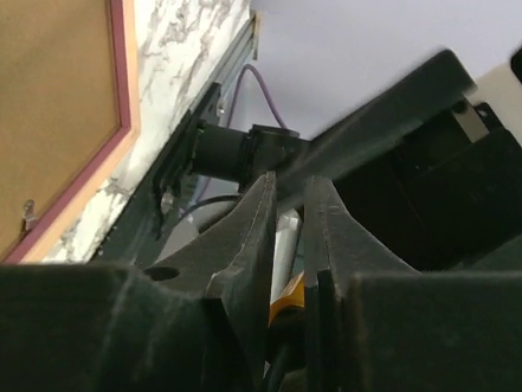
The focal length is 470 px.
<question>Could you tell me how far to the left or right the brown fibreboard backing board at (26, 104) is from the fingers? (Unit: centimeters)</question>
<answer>Roughly 13.4 centimeters left for the brown fibreboard backing board at (26, 104).</answer>
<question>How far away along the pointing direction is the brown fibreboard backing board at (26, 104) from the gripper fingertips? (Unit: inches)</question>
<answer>2.8 inches along the approach axis.</answer>
